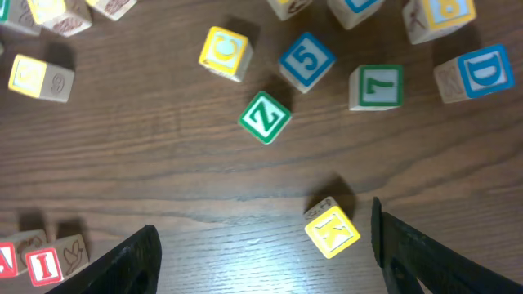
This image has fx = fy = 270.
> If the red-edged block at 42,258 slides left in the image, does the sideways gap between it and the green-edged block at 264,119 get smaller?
no
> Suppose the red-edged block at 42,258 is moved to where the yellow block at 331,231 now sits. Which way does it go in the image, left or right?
right
